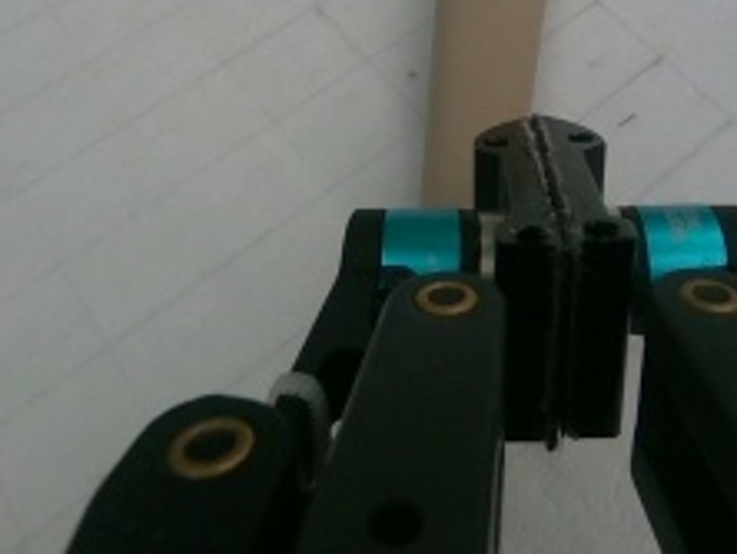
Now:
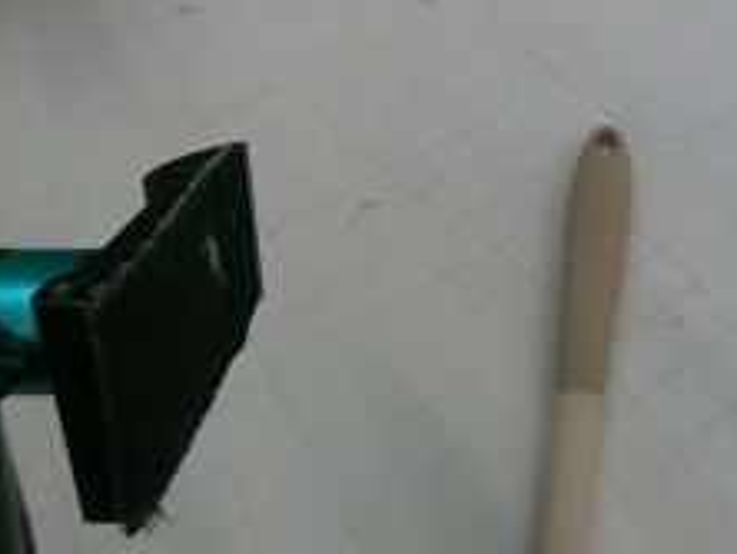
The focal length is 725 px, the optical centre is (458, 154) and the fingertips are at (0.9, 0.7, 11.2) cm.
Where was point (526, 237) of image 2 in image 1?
out of view
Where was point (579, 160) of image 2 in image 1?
out of view
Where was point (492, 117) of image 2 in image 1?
out of view
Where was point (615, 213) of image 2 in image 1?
out of view
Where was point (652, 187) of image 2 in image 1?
out of view
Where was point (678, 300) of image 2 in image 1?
[630, 83]
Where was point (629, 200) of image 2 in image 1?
out of view
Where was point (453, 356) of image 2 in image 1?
[235, 203]
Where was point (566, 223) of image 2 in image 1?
out of view
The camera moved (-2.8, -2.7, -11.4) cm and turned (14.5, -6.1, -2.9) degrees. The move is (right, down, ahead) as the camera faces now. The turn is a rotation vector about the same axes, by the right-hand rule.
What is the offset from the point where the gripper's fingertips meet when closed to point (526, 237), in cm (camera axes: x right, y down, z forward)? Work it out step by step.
Match in image 1: out of view, so can't triangulate
Depth ≈ 28.1 cm
Right of the camera = (x - centre x) · depth / focal length = (526 - 458) · 28.1 / 725 = 2.6 cm
Down from the camera = (y - centre y) · depth / focal length = (237 - 154) · 28.1 / 725 = 3.2 cm
Offset = (right, down, depth) - fingertips = (2.6, 3.2, 28.1) - (0.9, 0.7, 11.2) = (1.7, 2.5, 16.9) cm
Between the fingers? no
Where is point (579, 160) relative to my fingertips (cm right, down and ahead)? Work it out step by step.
Match in image 1: out of view, so can't triangulate
Depth ≈ 29.4 cm
Right of the camera = (x - centre x) · depth / focal length = (579 - 458) · 29.4 / 725 = 4.9 cm
Down from the camera = (y - centre y) · depth / focal length = (160 - 154) · 29.4 / 725 = 0.2 cm
Offset = (right, down, depth) - fingertips = (4.9, 0.2, 29.4) - (0.9, 0.7, 11.2) = (4.0, -0.5, 18.2) cm
Between the fingers? no
